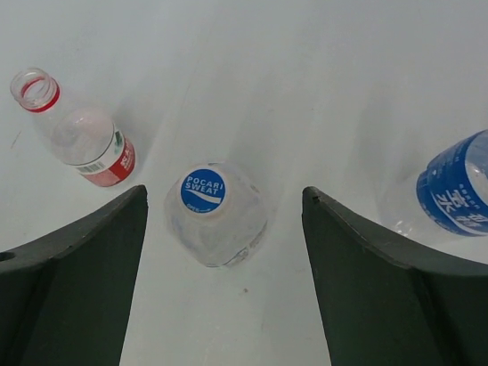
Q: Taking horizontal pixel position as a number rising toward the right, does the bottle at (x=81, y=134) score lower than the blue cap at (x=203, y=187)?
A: Yes
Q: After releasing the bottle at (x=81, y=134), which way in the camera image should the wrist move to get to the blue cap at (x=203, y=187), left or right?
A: Right
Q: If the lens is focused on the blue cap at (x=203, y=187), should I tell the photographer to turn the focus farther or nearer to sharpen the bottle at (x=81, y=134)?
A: Farther
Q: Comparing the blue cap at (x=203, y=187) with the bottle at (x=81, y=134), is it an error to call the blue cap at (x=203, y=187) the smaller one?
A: No
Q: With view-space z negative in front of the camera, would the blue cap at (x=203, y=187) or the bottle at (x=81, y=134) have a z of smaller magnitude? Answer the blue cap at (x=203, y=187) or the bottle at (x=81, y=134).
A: The blue cap
